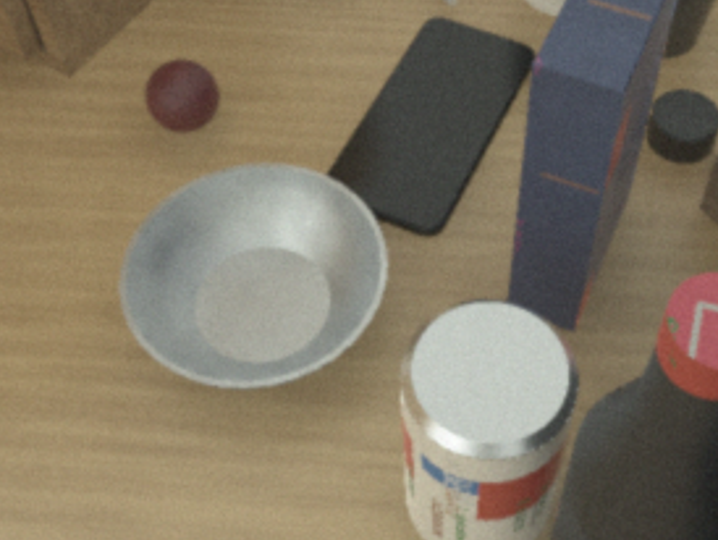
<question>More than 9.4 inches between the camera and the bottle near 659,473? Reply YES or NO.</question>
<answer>YES.</answer>
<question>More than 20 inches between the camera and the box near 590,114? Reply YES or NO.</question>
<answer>NO.</answer>
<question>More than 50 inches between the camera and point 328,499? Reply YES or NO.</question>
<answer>NO.</answer>
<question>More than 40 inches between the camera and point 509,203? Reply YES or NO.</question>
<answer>NO.</answer>
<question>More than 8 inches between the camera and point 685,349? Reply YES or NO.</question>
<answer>YES.</answer>
